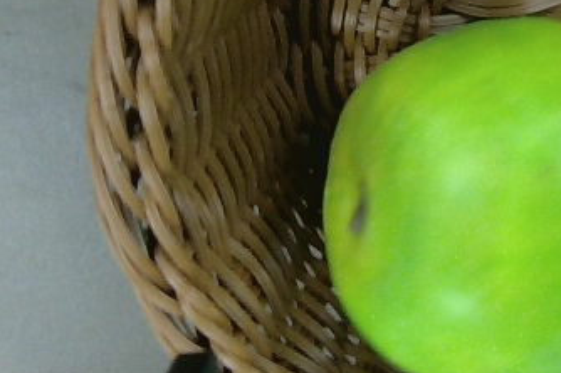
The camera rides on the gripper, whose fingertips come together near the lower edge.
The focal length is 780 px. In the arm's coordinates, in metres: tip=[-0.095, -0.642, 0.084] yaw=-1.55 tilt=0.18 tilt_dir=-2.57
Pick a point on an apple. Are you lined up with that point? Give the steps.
Apple: pixel (519, 189)
Spot straight below the gripper: (448, 365)
Error right in the image ≈ 0.013 m
Error up in the image ≈ 0.042 m
Image right, in the arm's axes = (cos(yaw), sin(yaw)) = (cos(-1.55), sin(-1.55)) = (0.021, -1.000)
Image up, in the arm's axes = (-sin(yaw), cos(yaw)) = (1.000, 0.021)
Move = error right × image right + error up × image up = 0.013 × (0.021, -1.000) + 0.042 × (1.000, 0.021) = (0.042, -0.012) m
Goal = tip + move = (-0.095, -0.642) + (0.042, -0.012) = (-0.053, -0.654) m
Length of the move = √(0.042² + (-0.012)²) = 0.044 m
Lined up (within 0.02 m)? 0.044 ≥ 0.02, so no
